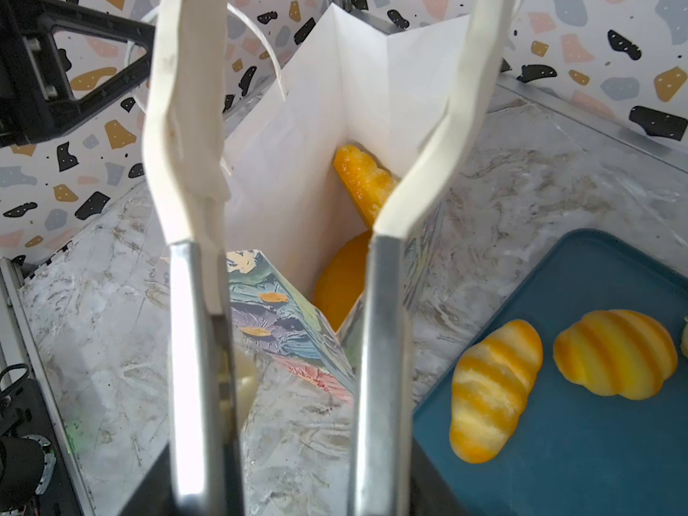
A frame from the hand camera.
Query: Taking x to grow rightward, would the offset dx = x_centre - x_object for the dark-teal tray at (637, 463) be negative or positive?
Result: negative
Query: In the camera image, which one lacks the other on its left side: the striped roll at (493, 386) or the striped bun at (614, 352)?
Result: the striped roll
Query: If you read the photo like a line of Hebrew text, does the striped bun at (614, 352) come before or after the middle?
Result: before
